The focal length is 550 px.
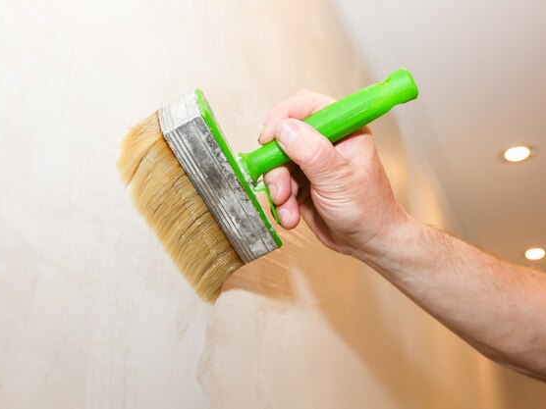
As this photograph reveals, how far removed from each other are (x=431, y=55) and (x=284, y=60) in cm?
71

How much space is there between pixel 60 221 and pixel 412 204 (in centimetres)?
139

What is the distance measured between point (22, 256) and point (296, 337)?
1.58 feet

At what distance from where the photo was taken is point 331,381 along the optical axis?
2.92ft

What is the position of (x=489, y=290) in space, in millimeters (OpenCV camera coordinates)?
(276, 110, 709)

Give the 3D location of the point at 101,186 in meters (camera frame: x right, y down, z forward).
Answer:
(-0.15, -0.02, 0.47)

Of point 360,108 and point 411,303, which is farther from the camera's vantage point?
point 411,303

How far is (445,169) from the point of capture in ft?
6.81

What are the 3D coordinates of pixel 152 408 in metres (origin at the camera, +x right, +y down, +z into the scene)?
(-0.11, 0.18, 0.50)

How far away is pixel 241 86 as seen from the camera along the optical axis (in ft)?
2.50

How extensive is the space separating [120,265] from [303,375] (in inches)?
16.0

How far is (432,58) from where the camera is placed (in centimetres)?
151

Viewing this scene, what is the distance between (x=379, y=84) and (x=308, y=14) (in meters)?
0.62

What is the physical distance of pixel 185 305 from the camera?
562mm

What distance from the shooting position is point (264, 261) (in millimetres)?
725

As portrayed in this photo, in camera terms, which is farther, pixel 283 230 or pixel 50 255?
pixel 283 230

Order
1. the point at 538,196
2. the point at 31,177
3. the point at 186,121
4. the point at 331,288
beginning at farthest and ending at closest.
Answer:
the point at 538,196, the point at 331,288, the point at 186,121, the point at 31,177

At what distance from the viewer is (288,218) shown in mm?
616

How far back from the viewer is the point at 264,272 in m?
0.72

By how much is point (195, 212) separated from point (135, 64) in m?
0.16

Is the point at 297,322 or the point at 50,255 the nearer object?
the point at 50,255

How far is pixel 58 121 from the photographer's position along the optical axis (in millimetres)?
436

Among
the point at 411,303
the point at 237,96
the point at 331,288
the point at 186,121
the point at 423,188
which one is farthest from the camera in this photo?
the point at 423,188
